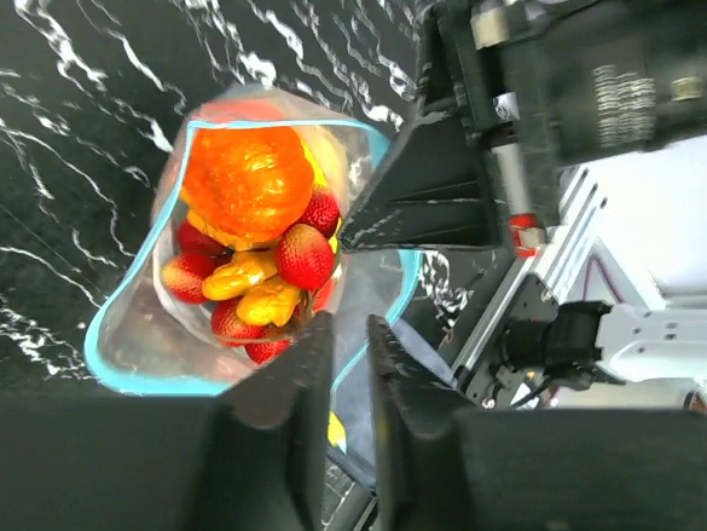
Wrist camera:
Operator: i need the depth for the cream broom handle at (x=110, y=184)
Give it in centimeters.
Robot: Not visible.
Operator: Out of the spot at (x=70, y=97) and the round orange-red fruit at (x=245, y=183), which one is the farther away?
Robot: The spot at (x=70, y=97).
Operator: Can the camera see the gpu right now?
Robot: No.
